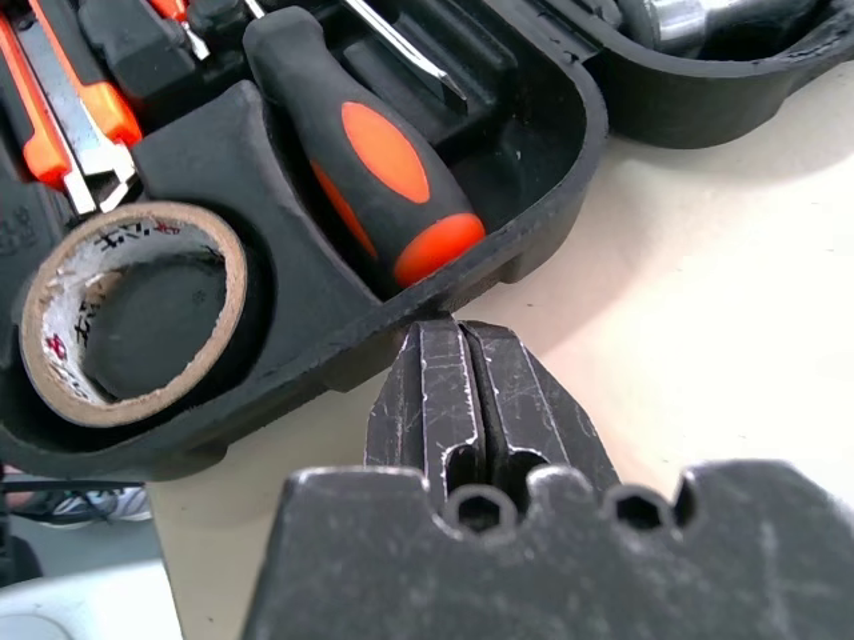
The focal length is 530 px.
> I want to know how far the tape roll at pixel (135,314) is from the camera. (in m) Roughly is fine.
0.12 m
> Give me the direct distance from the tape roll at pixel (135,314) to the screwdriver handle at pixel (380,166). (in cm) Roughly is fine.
7 cm
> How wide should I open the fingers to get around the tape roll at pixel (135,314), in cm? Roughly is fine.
5 cm
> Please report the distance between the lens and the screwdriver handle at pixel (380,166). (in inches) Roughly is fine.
4 in
